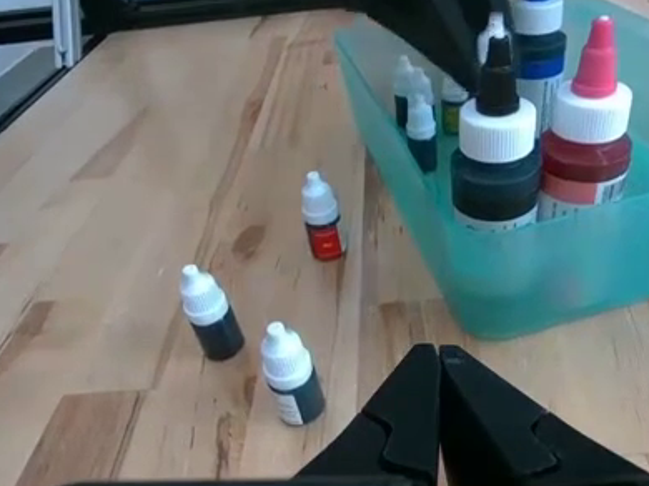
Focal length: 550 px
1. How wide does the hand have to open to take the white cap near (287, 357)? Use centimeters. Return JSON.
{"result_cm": 1.8}
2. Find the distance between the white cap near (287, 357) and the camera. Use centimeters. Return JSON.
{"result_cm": 19.6}
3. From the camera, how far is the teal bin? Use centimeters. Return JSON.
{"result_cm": 20.7}
